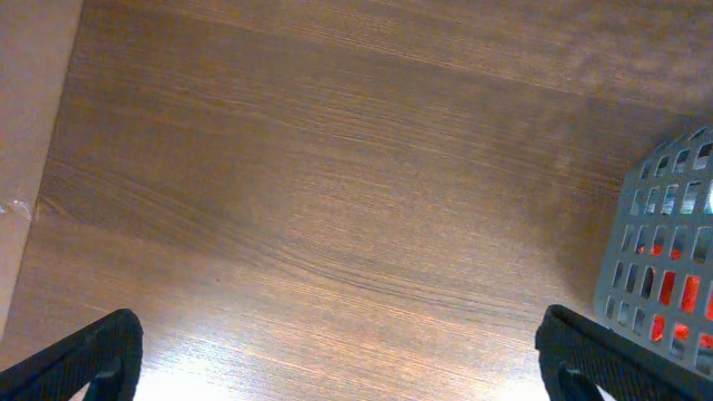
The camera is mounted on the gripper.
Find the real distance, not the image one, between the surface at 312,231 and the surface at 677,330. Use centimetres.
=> 33.3 centimetres
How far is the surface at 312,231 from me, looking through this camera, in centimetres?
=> 42.0 centimetres
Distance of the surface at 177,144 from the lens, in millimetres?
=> 437 millimetres
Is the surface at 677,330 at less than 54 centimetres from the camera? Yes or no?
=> yes
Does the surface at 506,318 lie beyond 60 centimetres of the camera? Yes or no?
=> no
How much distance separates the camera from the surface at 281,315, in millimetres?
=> 419 millimetres
